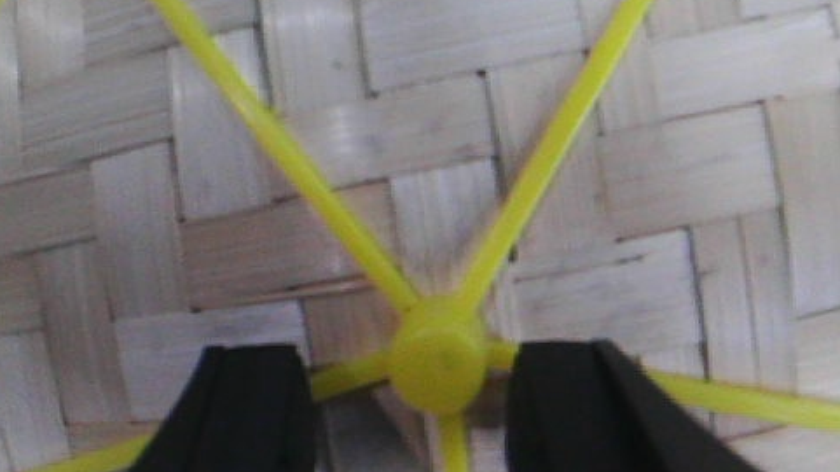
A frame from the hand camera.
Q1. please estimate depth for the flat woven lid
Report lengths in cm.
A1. 13.4

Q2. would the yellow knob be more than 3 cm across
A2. No.

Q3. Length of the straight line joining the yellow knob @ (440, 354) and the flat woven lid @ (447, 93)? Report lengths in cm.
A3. 4.0

